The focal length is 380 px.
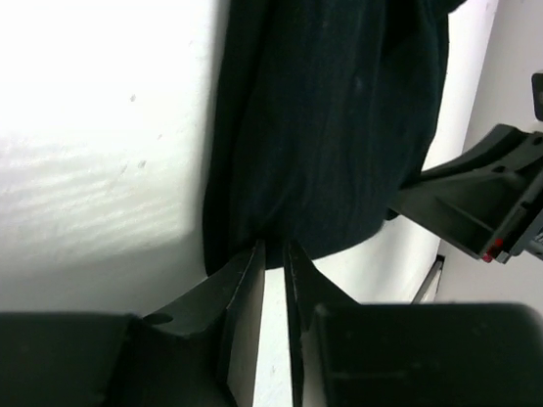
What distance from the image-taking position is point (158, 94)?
0.10 m

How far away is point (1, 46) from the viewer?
7.1 cm

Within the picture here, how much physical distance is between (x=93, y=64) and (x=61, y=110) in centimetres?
1.2

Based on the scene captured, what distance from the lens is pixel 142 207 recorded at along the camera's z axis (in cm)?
10.6

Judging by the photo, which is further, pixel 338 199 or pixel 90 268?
pixel 338 199

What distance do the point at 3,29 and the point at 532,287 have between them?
0.87m

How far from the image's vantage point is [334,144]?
0.597 ft

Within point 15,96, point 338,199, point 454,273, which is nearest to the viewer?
point 15,96

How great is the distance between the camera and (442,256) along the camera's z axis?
797 mm

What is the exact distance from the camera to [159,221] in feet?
0.37

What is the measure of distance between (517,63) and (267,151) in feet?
2.23

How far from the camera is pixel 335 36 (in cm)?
15.3

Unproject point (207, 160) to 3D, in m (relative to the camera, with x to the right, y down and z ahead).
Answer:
(-0.021, -0.014, 0.126)

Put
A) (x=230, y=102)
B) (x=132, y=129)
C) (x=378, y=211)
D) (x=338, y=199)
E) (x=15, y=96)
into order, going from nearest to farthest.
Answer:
(x=15, y=96), (x=132, y=129), (x=230, y=102), (x=338, y=199), (x=378, y=211)

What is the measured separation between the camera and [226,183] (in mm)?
136

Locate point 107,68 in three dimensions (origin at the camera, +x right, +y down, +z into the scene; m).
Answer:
(-0.037, -0.030, 0.087)

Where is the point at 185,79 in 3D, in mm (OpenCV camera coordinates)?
(-24, -34, 107)

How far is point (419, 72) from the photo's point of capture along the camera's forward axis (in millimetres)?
225

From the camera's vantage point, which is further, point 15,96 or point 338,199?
point 338,199

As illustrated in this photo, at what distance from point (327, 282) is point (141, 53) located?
0.07m

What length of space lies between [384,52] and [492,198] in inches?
5.76

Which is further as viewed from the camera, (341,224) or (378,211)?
(378,211)
